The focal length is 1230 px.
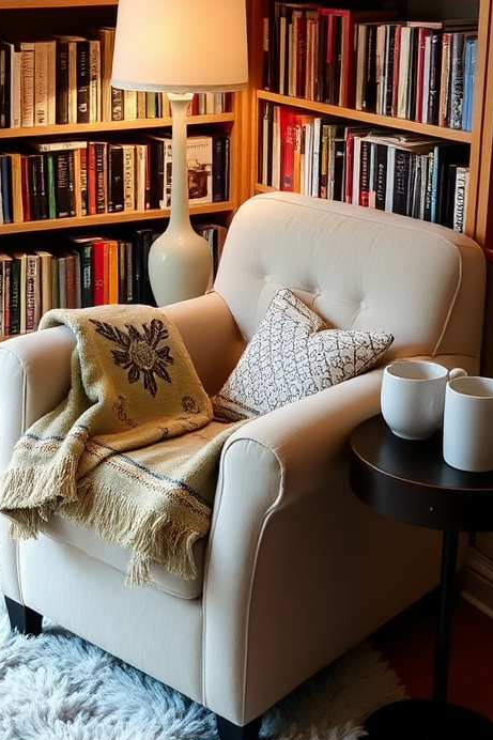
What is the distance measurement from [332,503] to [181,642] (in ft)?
1.23

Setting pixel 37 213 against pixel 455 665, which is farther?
pixel 37 213

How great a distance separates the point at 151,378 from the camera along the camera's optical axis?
2.56m

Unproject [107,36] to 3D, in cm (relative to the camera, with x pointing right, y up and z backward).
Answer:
(-38, 90, -327)

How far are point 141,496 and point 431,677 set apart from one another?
787mm

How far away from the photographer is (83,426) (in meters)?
2.40

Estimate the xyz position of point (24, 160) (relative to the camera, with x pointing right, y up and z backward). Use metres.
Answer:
(-0.59, 0.56, -3.23)

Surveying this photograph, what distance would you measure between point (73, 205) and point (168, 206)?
0.94 ft

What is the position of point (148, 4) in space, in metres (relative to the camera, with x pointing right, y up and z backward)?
(-0.23, 0.86, -2.83)

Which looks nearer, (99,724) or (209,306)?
(99,724)

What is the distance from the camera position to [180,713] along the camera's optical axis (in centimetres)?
240

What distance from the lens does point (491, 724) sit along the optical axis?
239 centimetres

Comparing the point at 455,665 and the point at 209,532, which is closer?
the point at 209,532

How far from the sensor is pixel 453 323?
2.56 m

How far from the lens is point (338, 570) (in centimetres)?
236

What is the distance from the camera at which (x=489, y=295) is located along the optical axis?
2.69 metres

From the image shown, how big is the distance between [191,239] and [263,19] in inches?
28.8

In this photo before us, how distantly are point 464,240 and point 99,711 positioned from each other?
3.96 ft

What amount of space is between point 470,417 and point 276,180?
1.53 metres

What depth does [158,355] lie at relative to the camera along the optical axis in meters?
2.60

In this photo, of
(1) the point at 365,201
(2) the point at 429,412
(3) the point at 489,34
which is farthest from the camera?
(1) the point at 365,201

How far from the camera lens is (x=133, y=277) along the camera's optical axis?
347 centimetres

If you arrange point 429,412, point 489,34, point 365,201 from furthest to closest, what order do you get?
point 365,201, point 489,34, point 429,412
